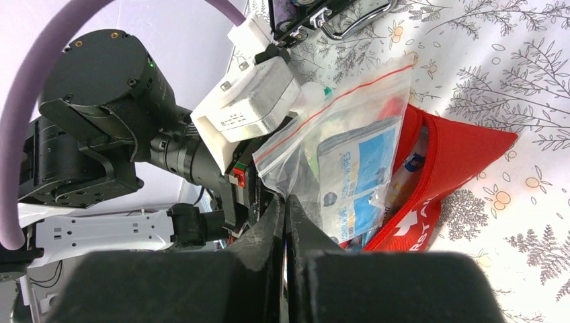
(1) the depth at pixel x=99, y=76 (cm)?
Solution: 16.7
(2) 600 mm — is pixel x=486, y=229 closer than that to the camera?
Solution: yes
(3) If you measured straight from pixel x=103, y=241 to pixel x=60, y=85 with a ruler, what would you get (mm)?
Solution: 357
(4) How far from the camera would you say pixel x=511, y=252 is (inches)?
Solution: 9.6
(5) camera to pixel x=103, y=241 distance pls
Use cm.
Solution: 44.3
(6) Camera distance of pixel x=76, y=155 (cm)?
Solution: 22.4
